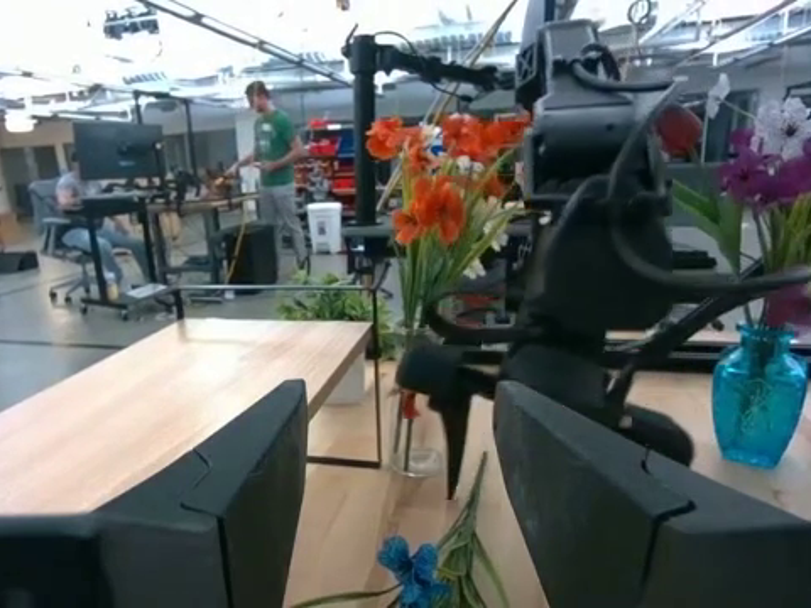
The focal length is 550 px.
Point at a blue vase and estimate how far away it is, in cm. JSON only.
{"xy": [762, 397], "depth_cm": 48.7}
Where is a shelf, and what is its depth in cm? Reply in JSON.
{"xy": [147, 406], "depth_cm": 34.3}
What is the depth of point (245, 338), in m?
0.455
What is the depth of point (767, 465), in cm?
50.6
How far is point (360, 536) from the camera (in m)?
0.430
